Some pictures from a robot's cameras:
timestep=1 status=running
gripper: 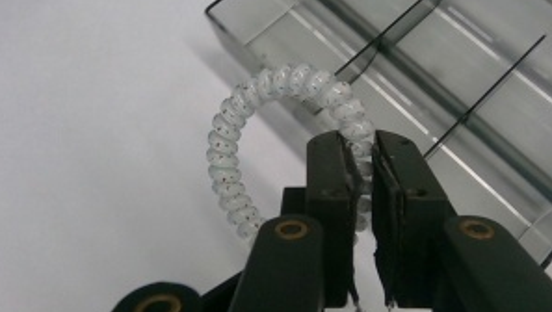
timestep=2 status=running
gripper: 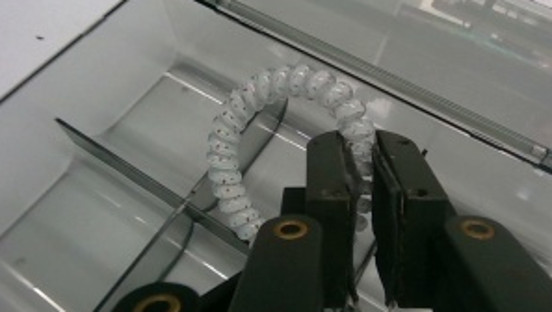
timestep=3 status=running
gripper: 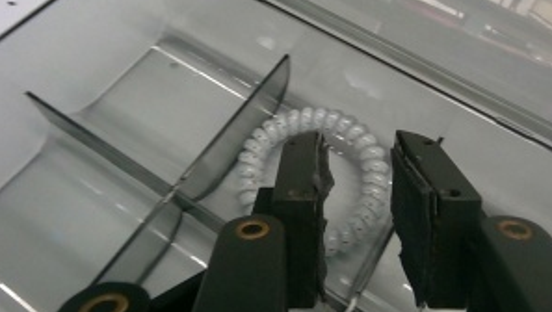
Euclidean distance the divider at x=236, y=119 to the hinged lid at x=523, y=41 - 13.9 centimeters
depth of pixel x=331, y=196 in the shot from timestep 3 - 13.6 centimeters
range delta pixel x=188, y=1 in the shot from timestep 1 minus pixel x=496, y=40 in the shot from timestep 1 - 4.2 centimeters
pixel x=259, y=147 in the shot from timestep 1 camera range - 22.0 centimeters
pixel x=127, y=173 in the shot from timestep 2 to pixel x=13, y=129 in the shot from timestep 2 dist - 3.7 centimeters
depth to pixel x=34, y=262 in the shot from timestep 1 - 22.0 centimeters
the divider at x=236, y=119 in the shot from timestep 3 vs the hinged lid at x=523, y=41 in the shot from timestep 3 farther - The hinged lid
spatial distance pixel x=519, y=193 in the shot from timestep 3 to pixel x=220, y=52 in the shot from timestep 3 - 12.5 centimeters
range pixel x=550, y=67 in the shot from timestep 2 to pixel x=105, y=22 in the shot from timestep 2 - 19.6 centimeters
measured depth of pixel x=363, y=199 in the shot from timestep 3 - 12.4 centimeters
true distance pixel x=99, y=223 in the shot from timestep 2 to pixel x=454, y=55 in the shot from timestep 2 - 17.3 centimeters
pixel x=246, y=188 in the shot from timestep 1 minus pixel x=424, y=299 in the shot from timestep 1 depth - 13.8 centimeters
